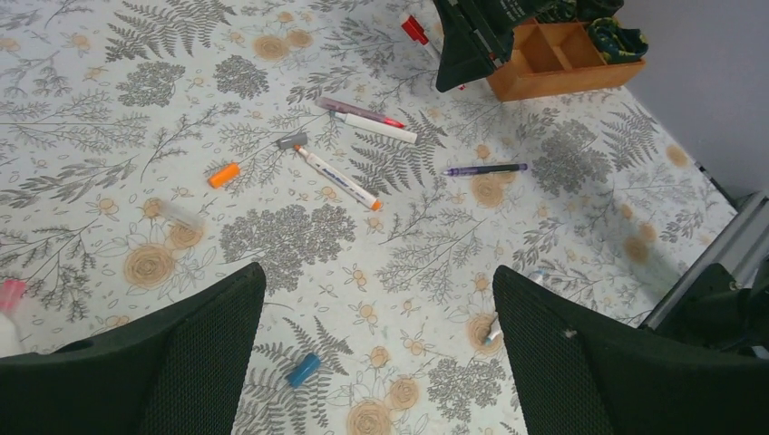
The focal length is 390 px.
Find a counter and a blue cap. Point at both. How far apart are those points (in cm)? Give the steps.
Counter: pixel (545, 181), depth ≈ 50.9 cm
Blue cap: pixel (303, 369), depth ≈ 33.5 cm
Difference in the image plane ≈ 33.2 cm
Depth difference = 50.9 - 33.5 = 17.4 cm
Distance = sqrt(difference in the image plane^2 + depth difference^2) = sqrt(33.2^2 + 17.4^2) = 37.5 cm
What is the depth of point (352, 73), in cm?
48.8
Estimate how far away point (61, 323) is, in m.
0.306
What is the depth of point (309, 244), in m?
0.387
